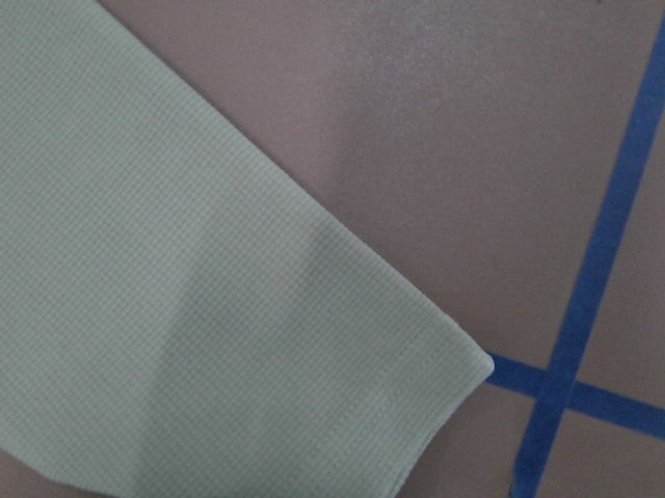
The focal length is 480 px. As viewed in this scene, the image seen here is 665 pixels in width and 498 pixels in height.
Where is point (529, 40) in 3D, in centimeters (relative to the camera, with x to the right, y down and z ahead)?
(6.6, -7.0, 16.1)

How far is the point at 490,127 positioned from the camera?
0.528 feet

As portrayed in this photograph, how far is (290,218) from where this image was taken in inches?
6.27

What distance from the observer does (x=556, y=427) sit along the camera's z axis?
0.159m

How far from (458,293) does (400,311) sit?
21 millimetres

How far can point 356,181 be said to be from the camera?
16.1cm

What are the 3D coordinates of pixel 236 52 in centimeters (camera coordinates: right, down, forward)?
(-3.3, -6.6, 16.1)

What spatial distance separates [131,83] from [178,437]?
11.8 centimetres

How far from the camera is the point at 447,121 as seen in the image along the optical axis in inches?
6.33

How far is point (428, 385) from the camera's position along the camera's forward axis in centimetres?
15.6

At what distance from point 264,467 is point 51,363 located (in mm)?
78

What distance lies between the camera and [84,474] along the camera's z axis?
15.6 centimetres

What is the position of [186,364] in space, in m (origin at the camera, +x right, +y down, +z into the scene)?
(-0.048, 0.039, 0.158)

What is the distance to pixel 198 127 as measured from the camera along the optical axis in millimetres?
160

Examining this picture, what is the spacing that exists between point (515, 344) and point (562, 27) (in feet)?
0.355

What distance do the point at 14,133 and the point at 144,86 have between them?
0.153ft

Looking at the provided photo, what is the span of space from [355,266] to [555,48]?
100 millimetres

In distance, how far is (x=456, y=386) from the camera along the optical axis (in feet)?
0.511
